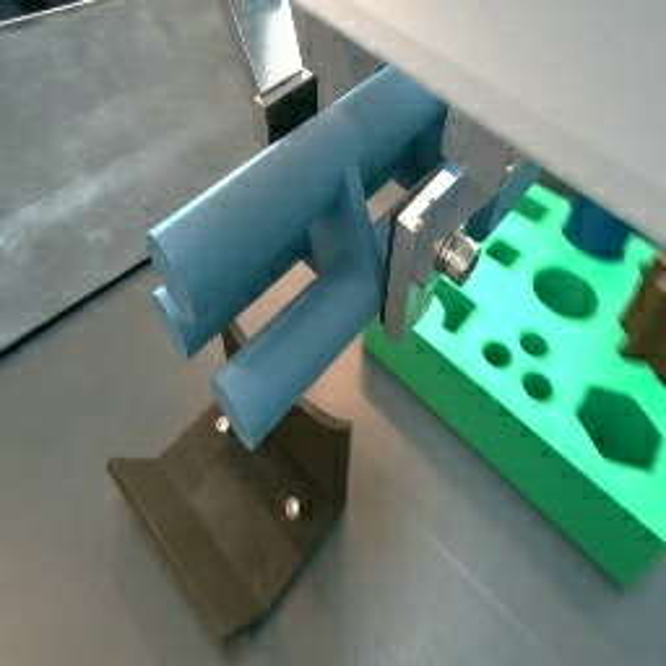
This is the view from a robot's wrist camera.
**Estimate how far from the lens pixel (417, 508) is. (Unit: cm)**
28.9 cm

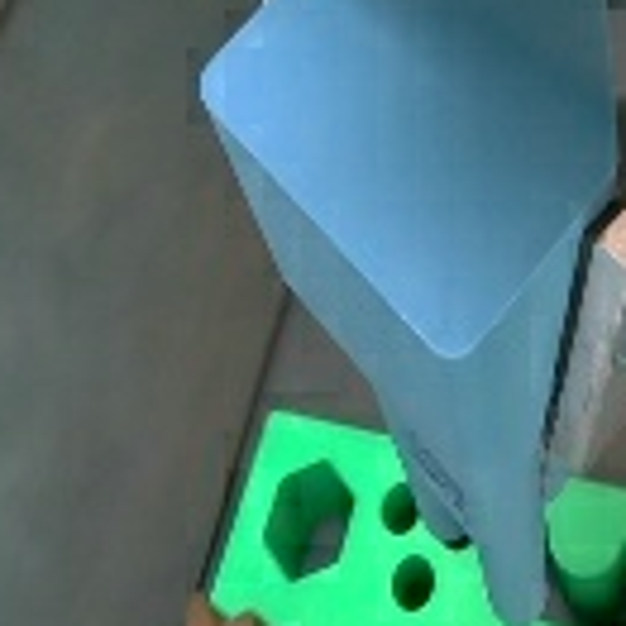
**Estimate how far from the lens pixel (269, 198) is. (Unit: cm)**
14.3 cm

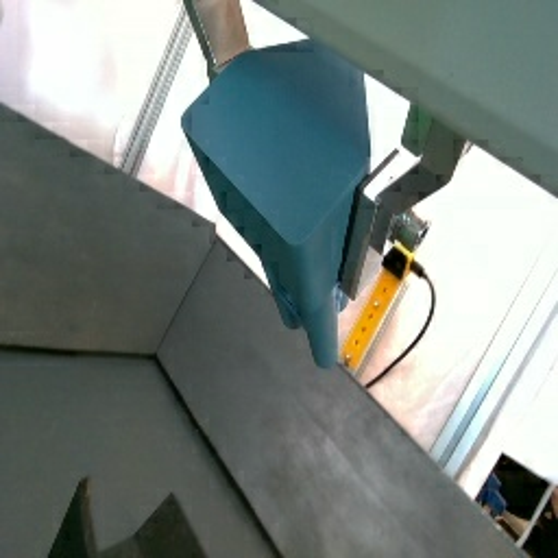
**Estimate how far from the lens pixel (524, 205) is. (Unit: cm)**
51.4 cm

